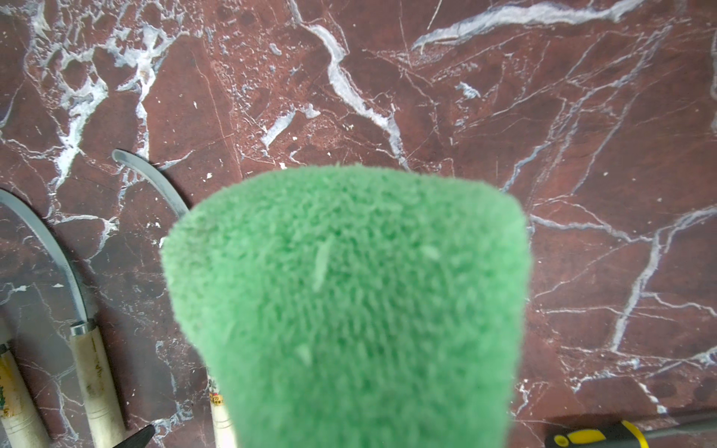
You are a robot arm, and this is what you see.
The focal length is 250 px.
range to the spot at (183, 170)	21.0 centimetres
range to the spot at (162, 181)	21.4 centimetres
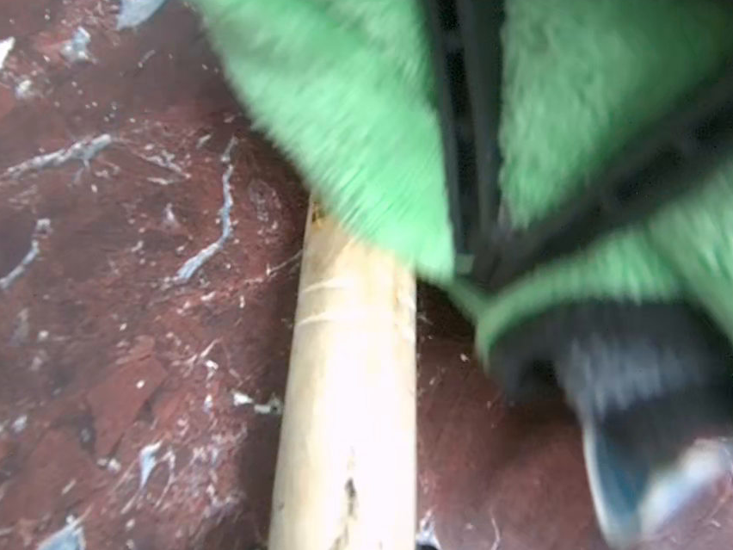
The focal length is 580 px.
range to the spot at (66, 441)	10.3 centimetres
range to the spot at (456, 364)	12.9 centimetres
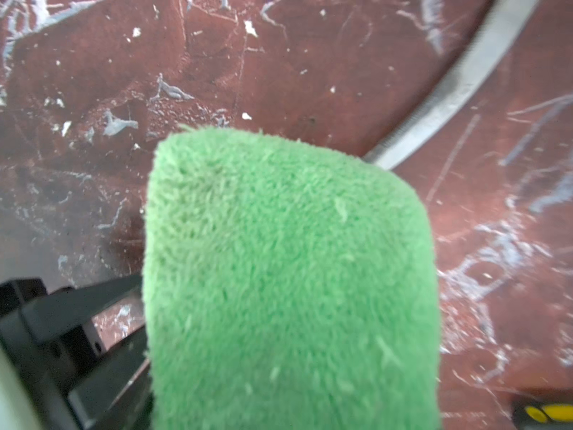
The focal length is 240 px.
range to the spot at (327, 114)	13.6 centimetres
range to the spot at (447, 64)	12.6 centimetres
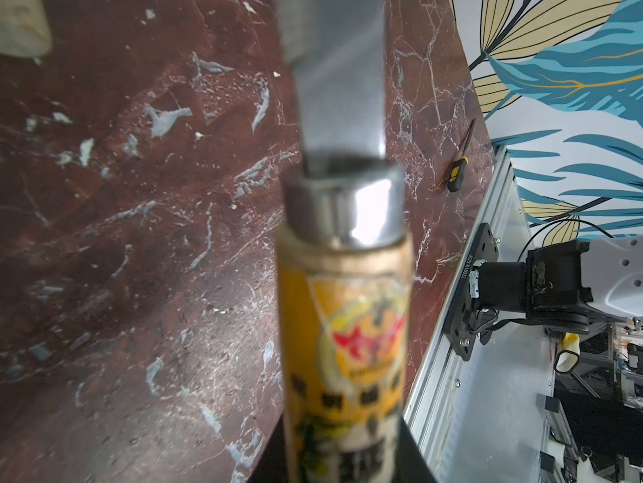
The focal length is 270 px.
range to the spot at (604, 161)	45.2 centimetres
range to the spot at (522, 128)	49.8 centimetres
